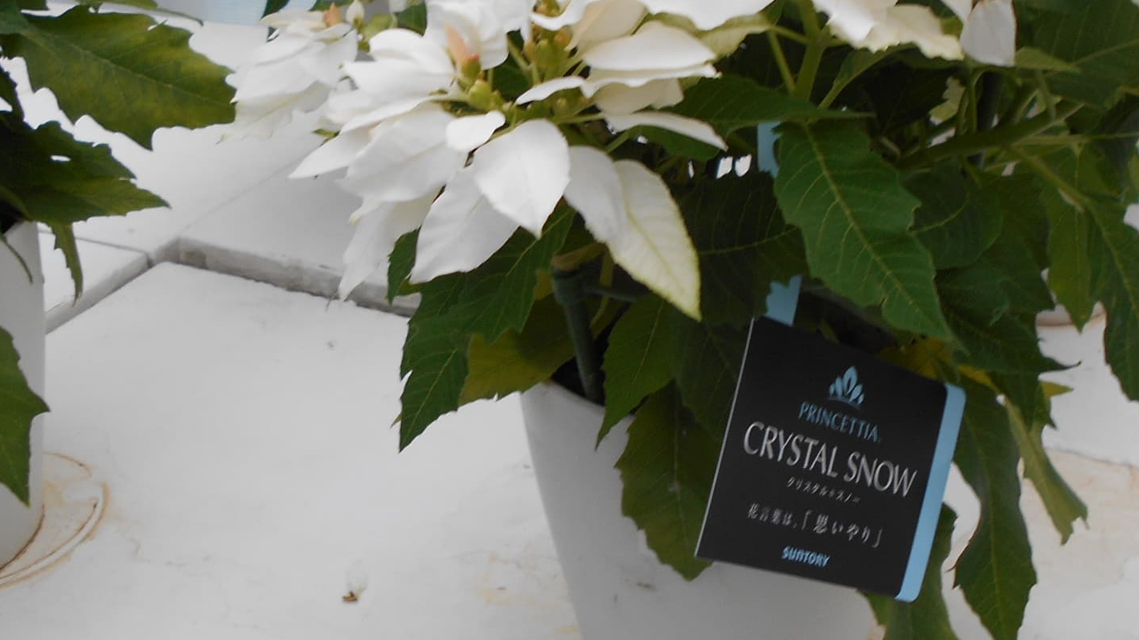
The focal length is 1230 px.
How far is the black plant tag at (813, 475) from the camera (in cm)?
53.9
